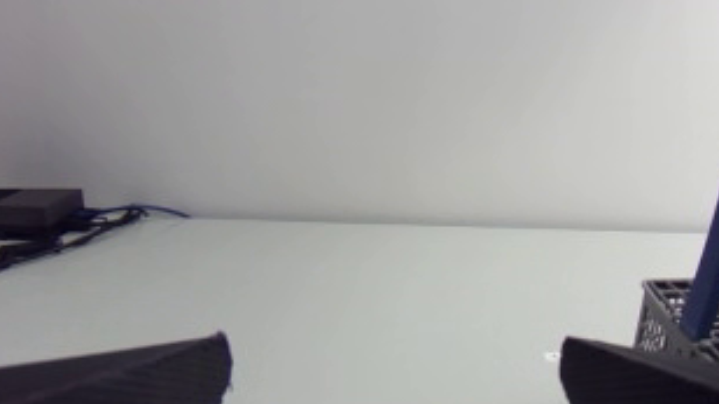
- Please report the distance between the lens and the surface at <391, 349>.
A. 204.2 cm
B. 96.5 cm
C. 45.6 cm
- C. 45.6 cm
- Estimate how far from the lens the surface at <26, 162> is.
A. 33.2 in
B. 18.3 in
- A. 33.2 in
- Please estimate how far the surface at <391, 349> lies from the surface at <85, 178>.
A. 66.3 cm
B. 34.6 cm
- A. 66.3 cm
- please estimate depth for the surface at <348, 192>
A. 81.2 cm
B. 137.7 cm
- A. 81.2 cm
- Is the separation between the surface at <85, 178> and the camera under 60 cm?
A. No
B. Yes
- A. No
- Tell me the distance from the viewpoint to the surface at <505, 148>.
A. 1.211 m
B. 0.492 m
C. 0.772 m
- C. 0.772 m
